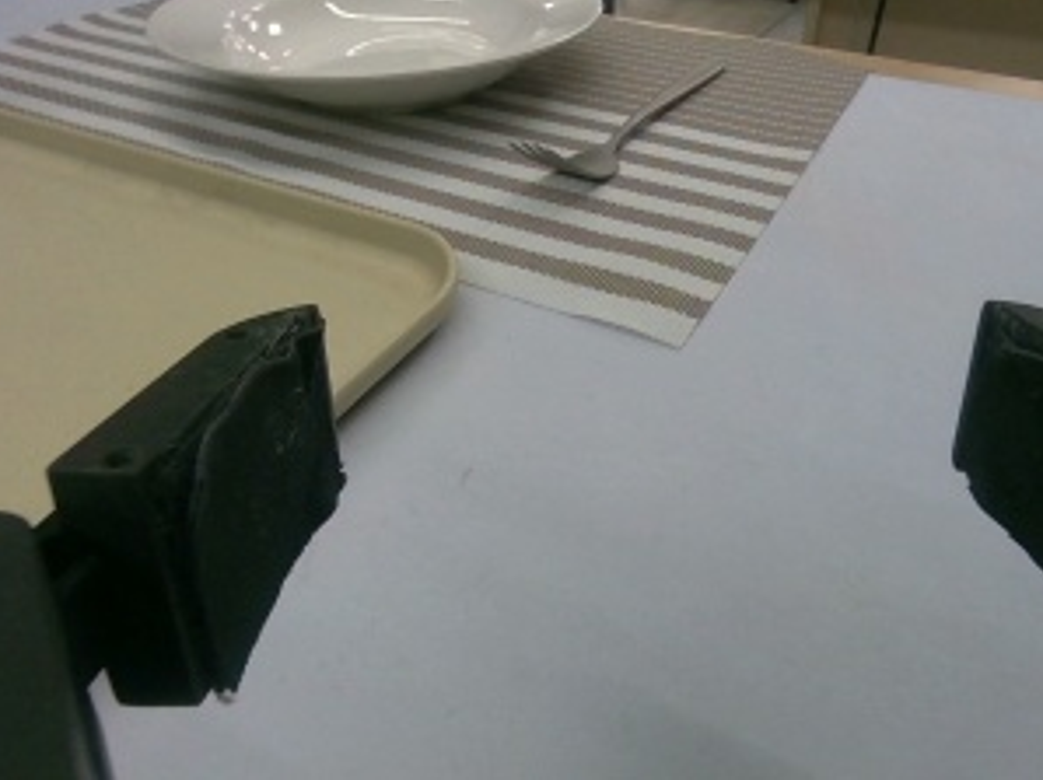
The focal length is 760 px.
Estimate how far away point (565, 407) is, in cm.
20.3
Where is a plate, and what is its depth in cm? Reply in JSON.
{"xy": [369, 29], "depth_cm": 42.1}
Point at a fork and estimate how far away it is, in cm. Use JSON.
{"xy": [593, 162], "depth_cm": 31.6}
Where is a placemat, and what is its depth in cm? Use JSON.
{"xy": [617, 250], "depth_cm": 26.4}
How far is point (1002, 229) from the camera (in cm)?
27.7
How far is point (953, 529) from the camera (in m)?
0.171
